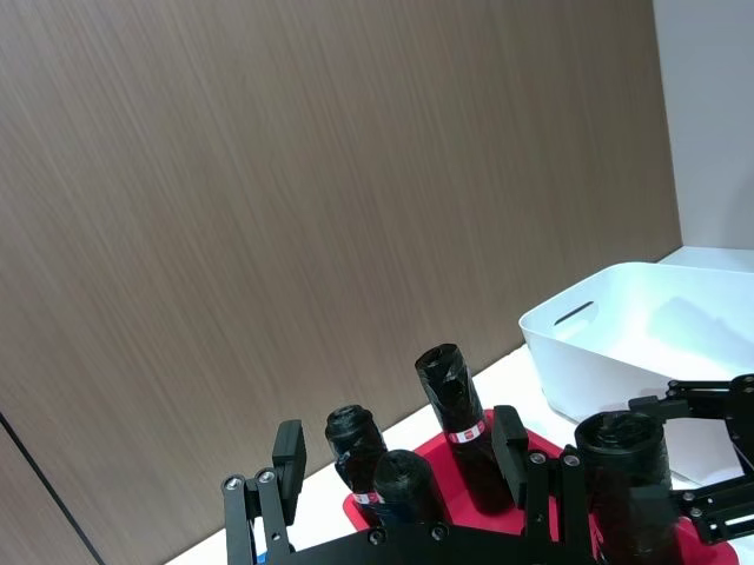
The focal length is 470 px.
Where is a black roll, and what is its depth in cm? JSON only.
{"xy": [404, 477], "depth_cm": 27.8}
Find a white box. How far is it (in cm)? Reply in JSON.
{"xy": [637, 326], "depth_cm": 59.6}
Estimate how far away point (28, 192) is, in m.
0.414
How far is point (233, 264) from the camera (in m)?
0.502
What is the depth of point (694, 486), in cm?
40.1
